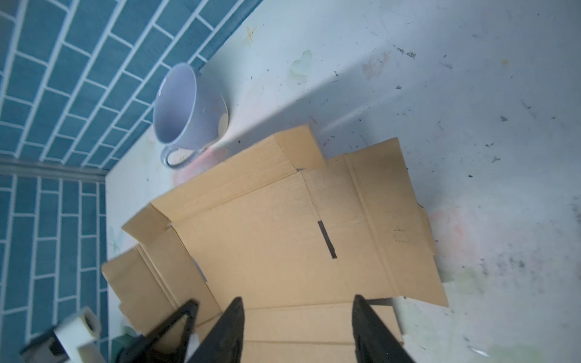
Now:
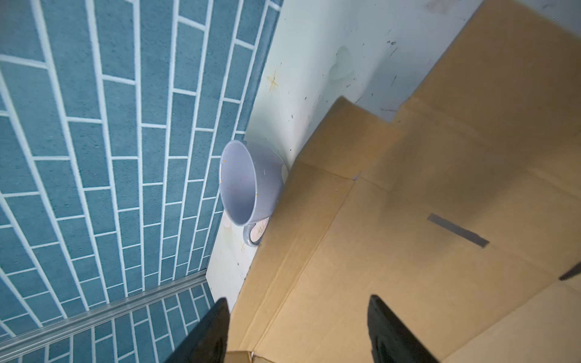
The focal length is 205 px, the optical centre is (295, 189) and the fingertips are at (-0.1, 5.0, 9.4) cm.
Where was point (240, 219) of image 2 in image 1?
[164, 138]
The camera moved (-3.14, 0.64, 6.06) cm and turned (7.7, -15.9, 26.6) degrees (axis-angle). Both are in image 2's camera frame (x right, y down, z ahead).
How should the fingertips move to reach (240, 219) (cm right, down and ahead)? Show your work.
Same point in image 1: (164, 138)
Lens distortion: small
With the camera's turn undone = (164, 138) rotated by (-7.7, 15.9, -26.6) degrees = (231, 214)
Parallax in x = 231 - 240 = -9 px, too small to triangulate
Depth by eye ≈ 31.6 cm
Right of the camera ≈ -8.5 cm
Down from the camera ≈ 4.2 cm
From the fingertips = (right, down, depth) - fingertips = (-8.5, 4.2, 31.6) - (-0.1, 5.0, 9.4) = (-8.4, -0.8, 22.2) cm
Would closing now pinch that exact spot? no
